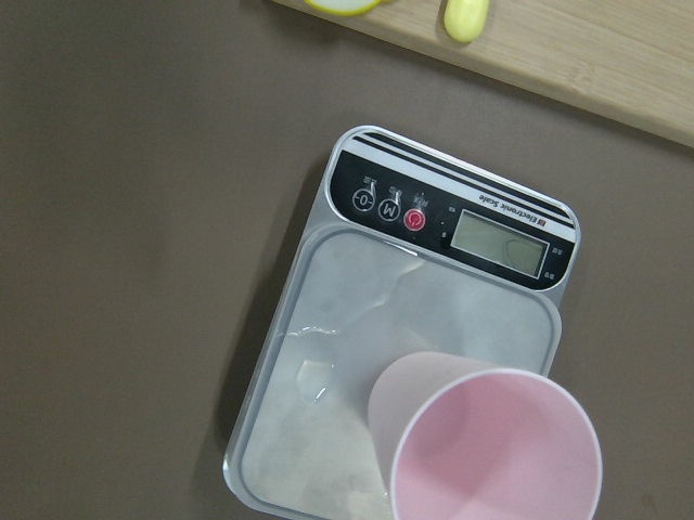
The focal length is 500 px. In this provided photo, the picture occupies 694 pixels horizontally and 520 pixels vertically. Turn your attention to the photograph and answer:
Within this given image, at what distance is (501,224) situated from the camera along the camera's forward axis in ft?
0.904

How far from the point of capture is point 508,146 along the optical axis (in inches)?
11.68

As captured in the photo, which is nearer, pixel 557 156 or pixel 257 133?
pixel 257 133

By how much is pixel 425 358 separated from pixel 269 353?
2.92 inches

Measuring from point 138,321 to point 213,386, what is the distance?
5.3 centimetres

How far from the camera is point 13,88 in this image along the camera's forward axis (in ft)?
0.833

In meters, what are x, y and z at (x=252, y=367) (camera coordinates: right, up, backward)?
(-0.052, -0.058, -0.277)

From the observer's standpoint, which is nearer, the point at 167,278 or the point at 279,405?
the point at 279,405

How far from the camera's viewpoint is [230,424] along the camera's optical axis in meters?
0.276

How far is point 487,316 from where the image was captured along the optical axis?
0.849 feet

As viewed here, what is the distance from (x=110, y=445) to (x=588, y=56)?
339mm

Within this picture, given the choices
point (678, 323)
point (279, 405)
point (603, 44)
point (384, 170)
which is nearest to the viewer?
point (279, 405)

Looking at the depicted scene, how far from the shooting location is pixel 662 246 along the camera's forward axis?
0.315m

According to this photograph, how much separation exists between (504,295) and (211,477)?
186mm

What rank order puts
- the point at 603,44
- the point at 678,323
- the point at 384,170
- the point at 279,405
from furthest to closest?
the point at 678,323 → the point at 603,44 → the point at 384,170 → the point at 279,405

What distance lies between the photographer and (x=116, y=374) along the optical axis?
0.873 ft

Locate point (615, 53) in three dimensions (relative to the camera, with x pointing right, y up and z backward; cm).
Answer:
(15.3, 12.0, -28.8)

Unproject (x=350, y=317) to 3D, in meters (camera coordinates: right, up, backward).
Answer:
(0.002, -0.027, -0.247)

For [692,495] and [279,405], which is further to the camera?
[692,495]

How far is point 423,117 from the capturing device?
0.288m

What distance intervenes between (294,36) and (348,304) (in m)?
0.150

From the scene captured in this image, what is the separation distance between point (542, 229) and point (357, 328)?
0.120 meters

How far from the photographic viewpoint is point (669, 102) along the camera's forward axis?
0.966 ft
